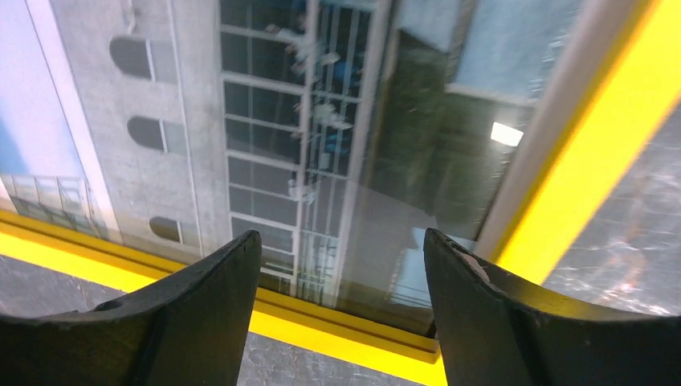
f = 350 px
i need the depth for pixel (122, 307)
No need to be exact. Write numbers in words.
seven centimetres

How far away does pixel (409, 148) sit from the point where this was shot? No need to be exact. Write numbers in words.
fourteen centimetres

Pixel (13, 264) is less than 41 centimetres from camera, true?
yes

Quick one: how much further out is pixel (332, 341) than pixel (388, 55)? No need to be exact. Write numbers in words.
seven centimetres

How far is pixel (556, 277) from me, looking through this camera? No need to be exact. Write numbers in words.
seventeen centimetres

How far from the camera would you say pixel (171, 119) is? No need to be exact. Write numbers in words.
sixteen centimetres

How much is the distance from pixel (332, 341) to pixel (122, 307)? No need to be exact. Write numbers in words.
fourteen centimetres

